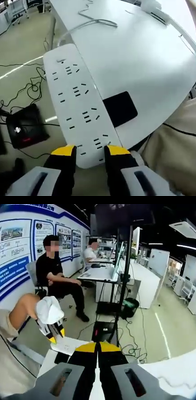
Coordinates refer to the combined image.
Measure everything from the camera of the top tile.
Q: What's the power strip at pixel 77,102's width?
A: approx. 7.2 cm
Q: which one closer to camera, the bench at pixel 150,61 or the power strip at pixel 77,102?
A: the power strip
Q: What is the direct line distance between the power strip at pixel 77,102 and the bench at pixel 150,61?
A: approx. 23.1 cm
